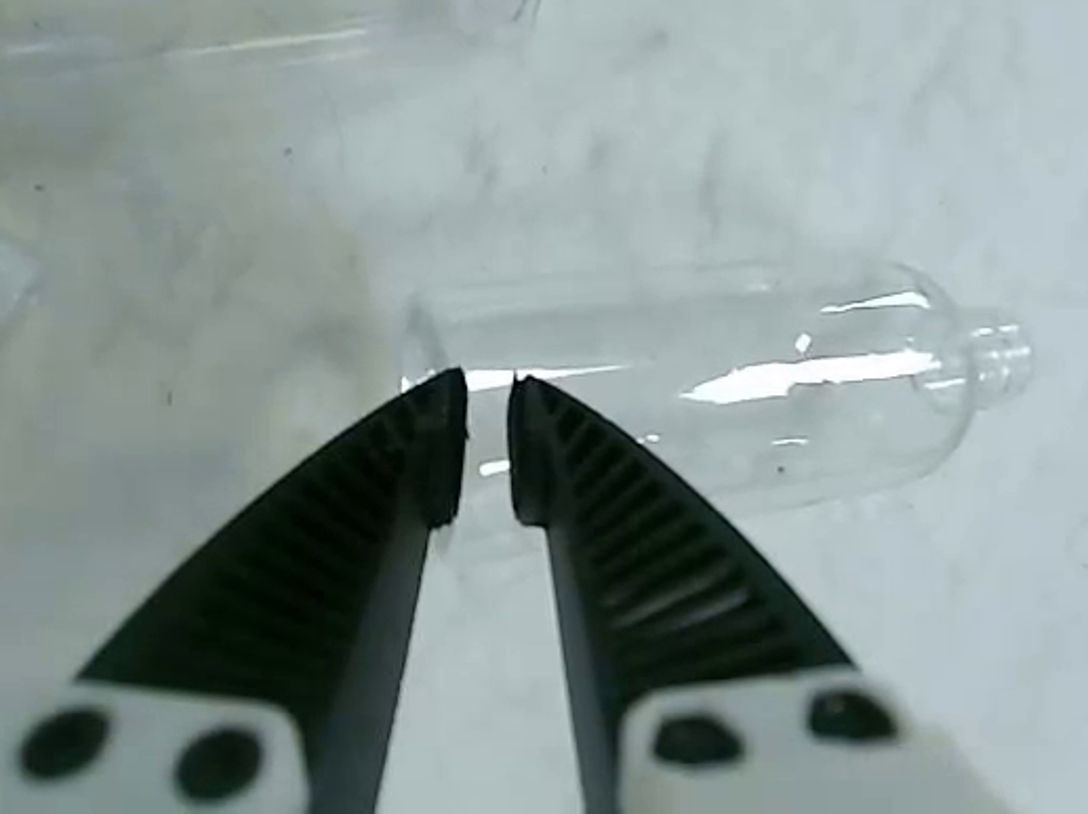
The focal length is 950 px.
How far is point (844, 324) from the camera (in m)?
0.22
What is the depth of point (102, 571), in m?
0.17
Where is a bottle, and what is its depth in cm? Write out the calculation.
Location: (790, 383)
Edges: (712, 269), (723, 500)
Size in the image = sqrt((723 - 712)^2 + (500 - 269)^2) = 231 px
Actual size ≈ 5.2 cm
Distance = focal length * actual size / size in the image = 950 * 5.2 / 231 = 21.4 cm
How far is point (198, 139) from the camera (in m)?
0.18
